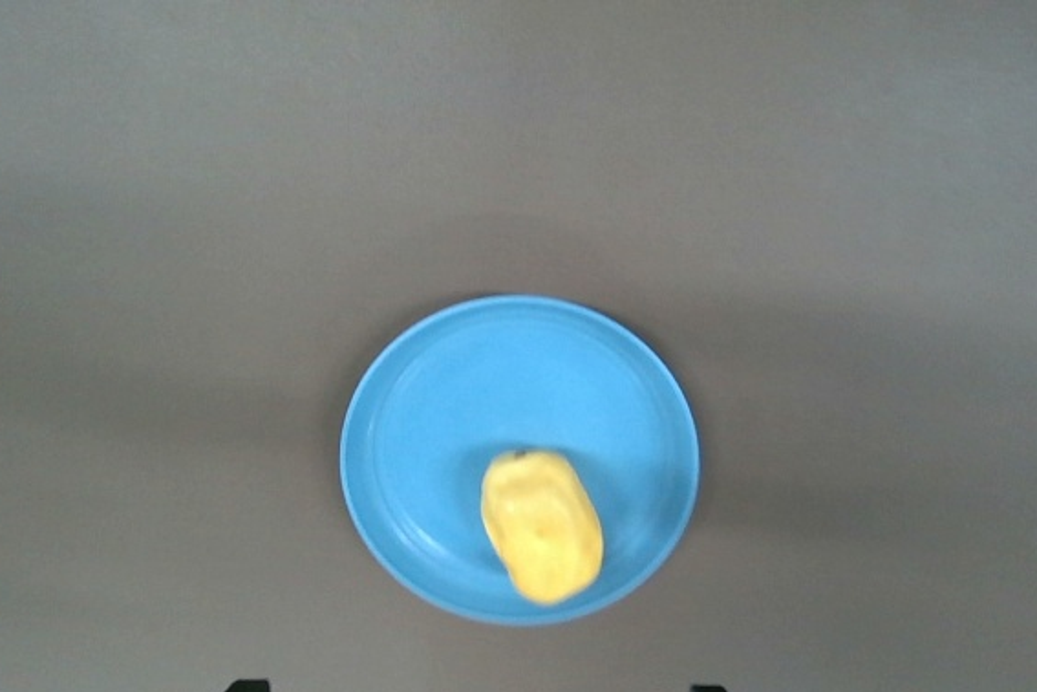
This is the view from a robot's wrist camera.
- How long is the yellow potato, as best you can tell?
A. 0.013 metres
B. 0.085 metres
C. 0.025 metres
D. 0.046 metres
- B.
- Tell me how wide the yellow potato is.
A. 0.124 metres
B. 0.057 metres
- B.
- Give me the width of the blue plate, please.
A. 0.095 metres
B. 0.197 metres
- B.
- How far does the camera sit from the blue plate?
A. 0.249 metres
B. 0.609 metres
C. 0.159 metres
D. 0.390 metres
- D.
